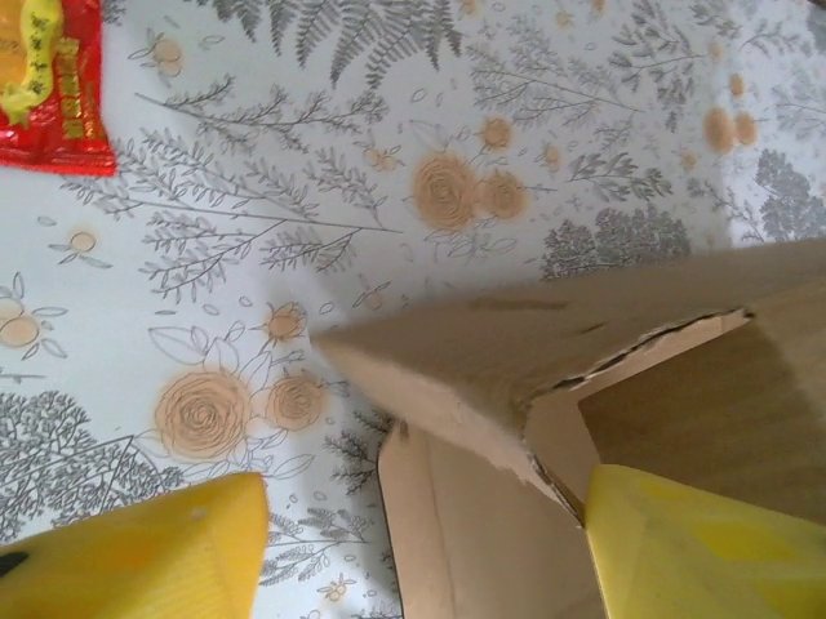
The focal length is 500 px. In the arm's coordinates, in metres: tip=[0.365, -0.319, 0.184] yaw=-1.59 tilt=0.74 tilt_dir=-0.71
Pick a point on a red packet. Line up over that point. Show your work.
Red packet: at (52, 76)
Going straight down, the gripper lands at: (250, 414)
Gap right in the picture: about -0.081 m
Gap up in the picture: about 0.137 m
Picture right, in the arm's axes = (cos(yaw), sin(yaw)) = (cos(-1.59), sin(-1.59)) = (-0.019, -1.000)
Picture up, in the arm's axes = (-sin(yaw), cos(yaw)) = (1.000, -0.019)
Move = gap right * picture right + gap up * picture up = -0.081 * (-0.019, -1.000) + 0.137 * (1.000, -0.019) = (0.139, 0.078) m
Goal = tip + move = (0.365, -0.319) + (0.139, 0.078) = (0.504, -0.241) m
Length of the move = sqrt(0.139^2 + 0.078^2) = 0.159 m
Already lined up (within 0.02 m)? 0.159 >= 0.02, so no
